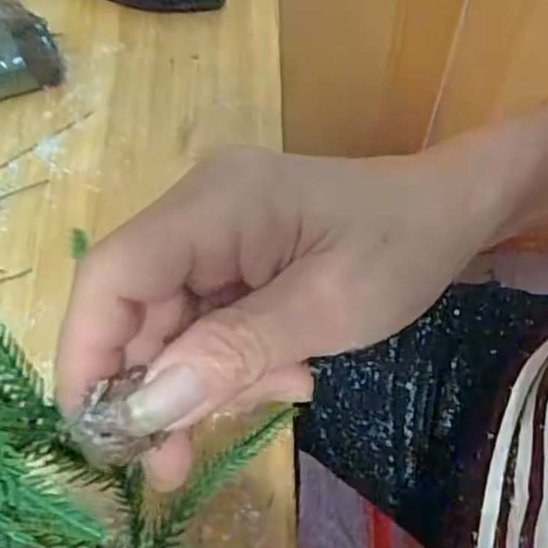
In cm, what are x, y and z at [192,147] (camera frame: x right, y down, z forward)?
(-4.1, -6.4, 30.0)

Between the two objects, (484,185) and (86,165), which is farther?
(86,165)

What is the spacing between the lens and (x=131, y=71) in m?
0.325

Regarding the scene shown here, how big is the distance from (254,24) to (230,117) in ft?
0.234

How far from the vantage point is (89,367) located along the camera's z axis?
0.510ft

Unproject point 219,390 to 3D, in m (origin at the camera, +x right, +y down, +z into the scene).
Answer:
(-0.014, 0.030, 0.160)

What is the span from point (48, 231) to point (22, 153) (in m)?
0.051

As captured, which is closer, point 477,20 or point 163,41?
point 163,41

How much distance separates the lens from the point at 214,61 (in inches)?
12.96

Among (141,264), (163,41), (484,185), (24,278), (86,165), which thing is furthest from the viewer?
(163,41)

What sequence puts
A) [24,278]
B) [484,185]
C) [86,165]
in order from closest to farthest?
[484,185]
[24,278]
[86,165]

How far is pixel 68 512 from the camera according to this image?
14.2cm

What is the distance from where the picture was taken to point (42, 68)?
30.9 cm

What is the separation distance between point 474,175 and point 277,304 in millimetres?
81

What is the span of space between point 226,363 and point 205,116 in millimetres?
186

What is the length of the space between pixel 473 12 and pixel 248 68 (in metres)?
0.412

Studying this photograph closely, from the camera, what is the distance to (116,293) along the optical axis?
0.149 meters

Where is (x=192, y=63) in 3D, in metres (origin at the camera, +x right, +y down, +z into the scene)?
(-0.045, -0.116, 0.327)

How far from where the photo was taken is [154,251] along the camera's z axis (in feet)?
0.489

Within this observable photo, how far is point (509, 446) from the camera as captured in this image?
0.313 m

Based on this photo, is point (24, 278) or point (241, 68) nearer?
point (24, 278)

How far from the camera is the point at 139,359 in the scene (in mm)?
172

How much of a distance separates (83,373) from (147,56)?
227 mm
